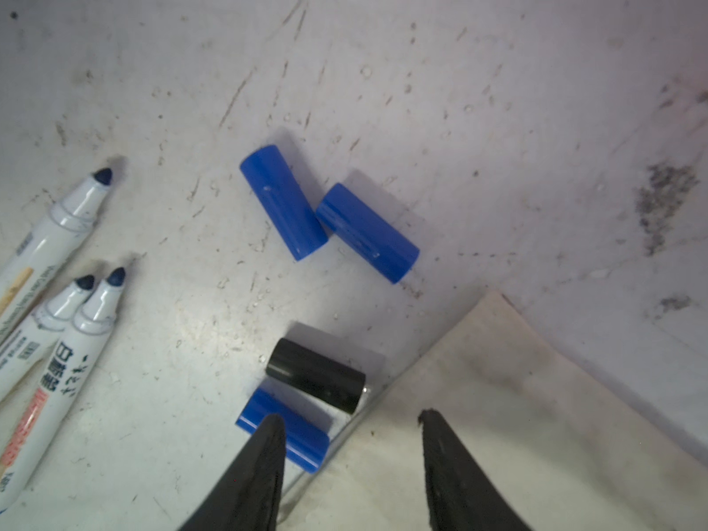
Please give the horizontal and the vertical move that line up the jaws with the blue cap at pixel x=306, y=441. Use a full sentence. Getting the TCP in line with the blue cap at pixel x=306, y=441 takes 1.5 centimeters left and 1.9 centimeters down.
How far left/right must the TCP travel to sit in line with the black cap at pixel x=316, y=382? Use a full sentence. Compared with the fingertips, the black cap at pixel x=316, y=382 sits off to the side by 1.0 centimeters left.
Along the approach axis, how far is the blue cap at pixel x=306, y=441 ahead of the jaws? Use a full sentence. The axial distance from the jaws to the blue cap at pixel x=306, y=441 is 0.8 centimeters.
